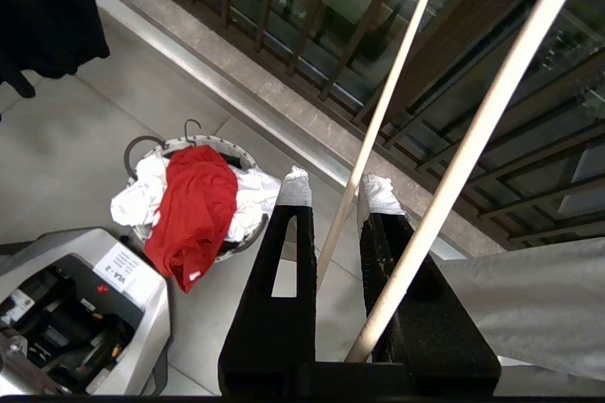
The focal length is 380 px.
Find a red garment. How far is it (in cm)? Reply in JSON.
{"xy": [195, 211], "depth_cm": 100.5}
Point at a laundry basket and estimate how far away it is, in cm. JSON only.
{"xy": [236, 156], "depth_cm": 113.5}
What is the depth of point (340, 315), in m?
1.459
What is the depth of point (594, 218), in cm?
103.9
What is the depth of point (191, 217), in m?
1.004
